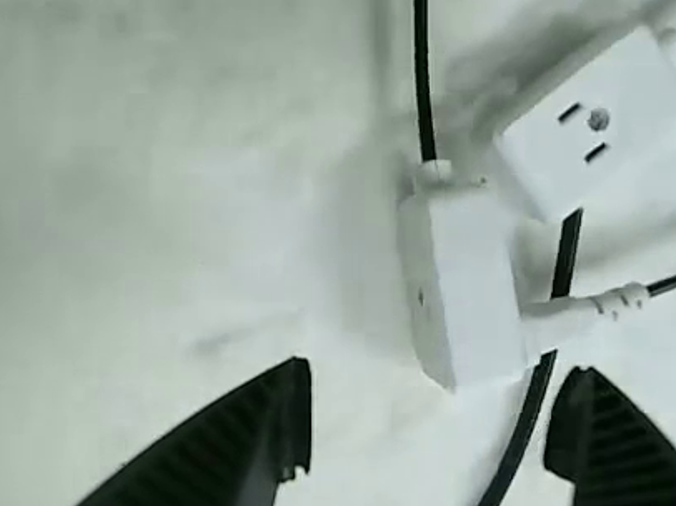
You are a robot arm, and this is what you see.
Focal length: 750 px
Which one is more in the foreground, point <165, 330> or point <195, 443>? Point <195, 443>.
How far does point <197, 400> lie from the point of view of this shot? 0.203m.
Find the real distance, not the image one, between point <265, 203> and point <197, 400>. 0.056m.
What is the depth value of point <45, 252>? 0.192m.
